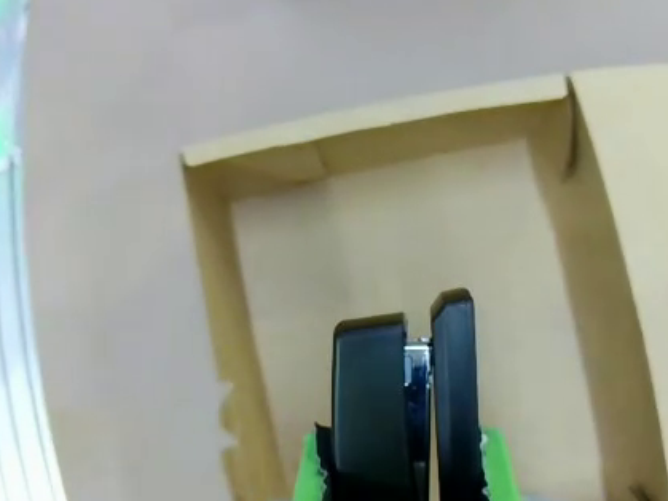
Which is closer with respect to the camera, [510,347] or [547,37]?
[510,347]

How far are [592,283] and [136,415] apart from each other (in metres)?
0.267

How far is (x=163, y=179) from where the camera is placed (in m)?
0.349

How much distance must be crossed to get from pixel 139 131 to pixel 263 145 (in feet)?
0.488

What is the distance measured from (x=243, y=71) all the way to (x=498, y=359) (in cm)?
23.4

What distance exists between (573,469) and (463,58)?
25.3cm

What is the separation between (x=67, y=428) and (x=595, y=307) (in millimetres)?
317

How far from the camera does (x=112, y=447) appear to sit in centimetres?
32.0

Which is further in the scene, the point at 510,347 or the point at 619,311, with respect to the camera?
the point at 510,347

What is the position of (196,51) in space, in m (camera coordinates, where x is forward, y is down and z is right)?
(0.364, -0.131, -0.092)

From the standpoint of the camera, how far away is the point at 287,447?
0.309 m

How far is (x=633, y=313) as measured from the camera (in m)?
0.223

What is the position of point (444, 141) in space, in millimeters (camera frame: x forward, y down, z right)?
(300, -58, 57)

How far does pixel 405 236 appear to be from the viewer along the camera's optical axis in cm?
32.3

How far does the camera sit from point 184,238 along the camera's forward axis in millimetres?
339

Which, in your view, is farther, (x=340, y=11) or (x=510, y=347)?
(x=340, y=11)

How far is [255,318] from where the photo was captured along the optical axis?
12.79 inches

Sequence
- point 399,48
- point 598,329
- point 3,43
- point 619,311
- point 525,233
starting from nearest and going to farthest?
1. point 619,311
2. point 598,329
3. point 525,233
4. point 399,48
5. point 3,43

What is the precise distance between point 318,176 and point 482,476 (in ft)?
0.744

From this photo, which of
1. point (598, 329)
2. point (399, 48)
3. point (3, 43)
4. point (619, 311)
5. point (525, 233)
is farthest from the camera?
point (3, 43)

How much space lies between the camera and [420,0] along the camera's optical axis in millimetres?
354

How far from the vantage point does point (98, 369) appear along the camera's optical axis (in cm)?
33.0

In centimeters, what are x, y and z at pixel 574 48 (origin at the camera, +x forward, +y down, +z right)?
(33.7, -13.3, 15.1)
